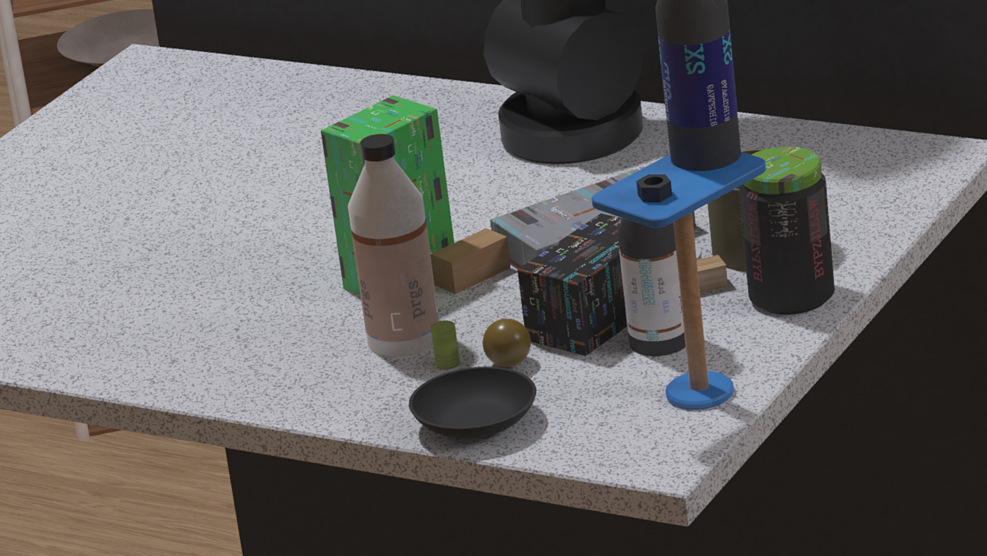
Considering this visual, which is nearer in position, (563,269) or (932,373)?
(563,269)

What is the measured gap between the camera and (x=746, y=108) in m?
3.83

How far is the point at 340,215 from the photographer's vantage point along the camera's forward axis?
136.00 inches

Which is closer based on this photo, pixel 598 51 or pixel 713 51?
pixel 713 51

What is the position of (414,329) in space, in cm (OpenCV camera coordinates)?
(-7.0, 4.6, 335.2)

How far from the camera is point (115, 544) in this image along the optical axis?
196.12 inches

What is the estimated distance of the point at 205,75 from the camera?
399.6 cm

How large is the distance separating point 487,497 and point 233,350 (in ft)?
2.85

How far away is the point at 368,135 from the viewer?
3402 mm

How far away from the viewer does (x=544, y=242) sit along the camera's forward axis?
3.45 meters

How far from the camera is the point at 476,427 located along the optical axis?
3.17 meters

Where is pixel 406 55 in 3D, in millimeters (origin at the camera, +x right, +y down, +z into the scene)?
(-93, -237, 4006)

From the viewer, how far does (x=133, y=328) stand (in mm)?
3472

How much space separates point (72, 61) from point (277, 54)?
3.911 feet

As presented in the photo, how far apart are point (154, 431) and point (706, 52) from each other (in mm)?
621

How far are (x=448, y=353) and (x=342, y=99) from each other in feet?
2.10

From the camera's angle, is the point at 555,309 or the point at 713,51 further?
the point at 555,309
